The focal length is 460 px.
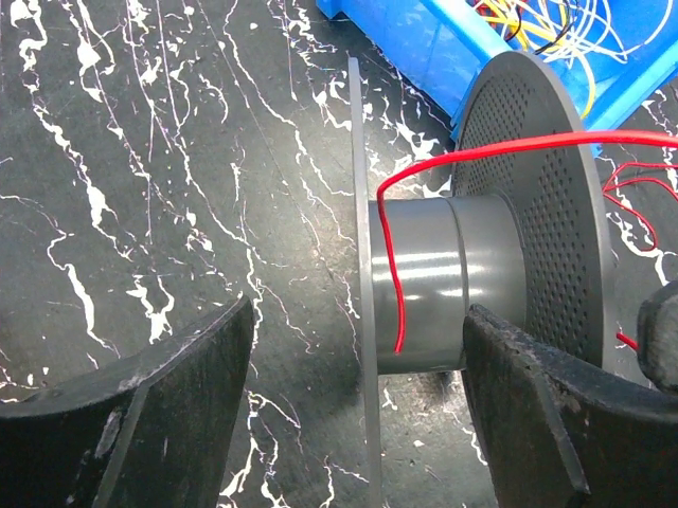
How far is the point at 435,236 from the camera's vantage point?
0.588 feet

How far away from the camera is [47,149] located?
33.4 cm

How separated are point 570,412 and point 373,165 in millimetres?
265

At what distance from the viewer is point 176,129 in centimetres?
33.1

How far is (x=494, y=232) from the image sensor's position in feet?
0.570

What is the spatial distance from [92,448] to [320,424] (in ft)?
0.854

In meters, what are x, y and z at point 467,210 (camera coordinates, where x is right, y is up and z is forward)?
(0.053, 0.018, 0.184)

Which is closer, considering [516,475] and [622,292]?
[516,475]

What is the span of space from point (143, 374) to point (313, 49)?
0.976 feet

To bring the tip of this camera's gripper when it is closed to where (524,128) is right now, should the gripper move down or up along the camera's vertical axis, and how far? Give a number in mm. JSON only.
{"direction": "up", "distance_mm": 65}

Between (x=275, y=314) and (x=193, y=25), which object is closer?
(x=275, y=314)

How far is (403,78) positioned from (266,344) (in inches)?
8.27

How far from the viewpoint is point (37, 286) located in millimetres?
325

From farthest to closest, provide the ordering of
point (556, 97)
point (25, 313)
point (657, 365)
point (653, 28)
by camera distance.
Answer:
point (25, 313), point (653, 28), point (556, 97), point (657, 365)

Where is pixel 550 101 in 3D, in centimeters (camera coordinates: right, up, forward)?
(6.7, 4.8, 14.1)

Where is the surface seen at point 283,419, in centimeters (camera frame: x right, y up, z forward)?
(-3.7, -11.2, 30.9)

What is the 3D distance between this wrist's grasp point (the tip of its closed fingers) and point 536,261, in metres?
0.065

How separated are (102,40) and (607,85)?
364 millimetres

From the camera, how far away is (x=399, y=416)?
305 mm

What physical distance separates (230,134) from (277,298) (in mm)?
121

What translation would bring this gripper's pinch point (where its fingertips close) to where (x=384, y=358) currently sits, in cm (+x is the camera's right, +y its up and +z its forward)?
(1.4, -2.4, 3.7)

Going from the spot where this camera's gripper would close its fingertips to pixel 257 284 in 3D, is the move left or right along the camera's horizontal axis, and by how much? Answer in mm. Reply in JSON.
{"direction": "left", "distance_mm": 60}

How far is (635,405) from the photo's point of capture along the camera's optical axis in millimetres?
63

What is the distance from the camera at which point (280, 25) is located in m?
0.334

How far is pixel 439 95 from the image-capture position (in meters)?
0.303

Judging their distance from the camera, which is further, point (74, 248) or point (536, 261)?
point (74, 248)

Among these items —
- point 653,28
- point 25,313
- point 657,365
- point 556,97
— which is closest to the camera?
point 657,365
